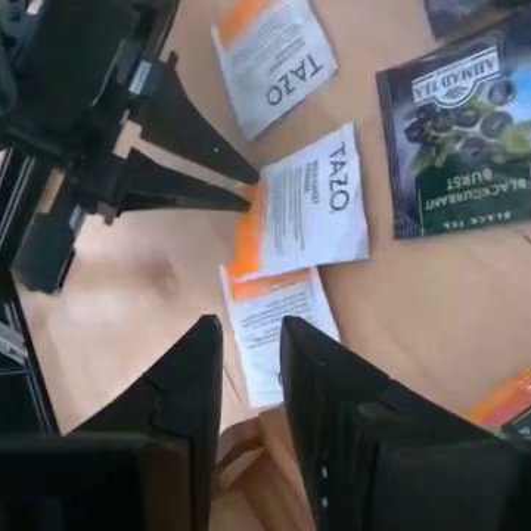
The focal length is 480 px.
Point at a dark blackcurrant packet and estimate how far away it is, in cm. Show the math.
Position in the image: (477, 126)
Edges: (456, 40), (488, 226)
Size in the image = sqrt((488 - 456)**2 + (226 - 40)**2) = 189 px
Actual size ~ 7.5 cm
Distance = focal length * actual size / size in the image = 480 * 7.5 / 189 = 19.0 cm
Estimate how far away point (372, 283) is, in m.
0.215
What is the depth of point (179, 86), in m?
0.250
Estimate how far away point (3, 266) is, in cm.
54.9
